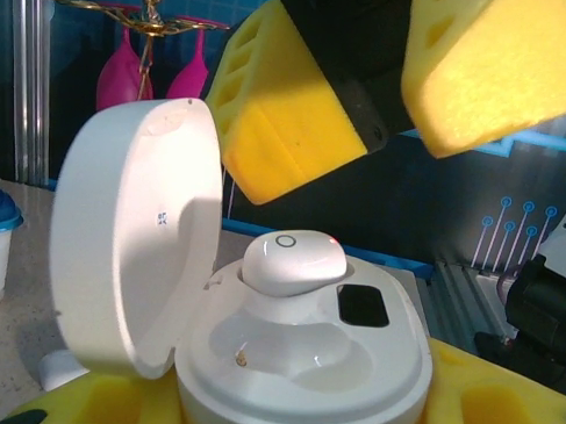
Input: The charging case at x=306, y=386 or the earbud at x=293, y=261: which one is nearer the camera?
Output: Pretty sure it's the charging case.
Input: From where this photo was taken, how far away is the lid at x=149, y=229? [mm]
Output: Approximately 71 mm.
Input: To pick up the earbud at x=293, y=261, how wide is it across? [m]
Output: Close to 0.020 m.
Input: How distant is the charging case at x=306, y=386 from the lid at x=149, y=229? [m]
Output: Roughly 0.033 m in a straight line.
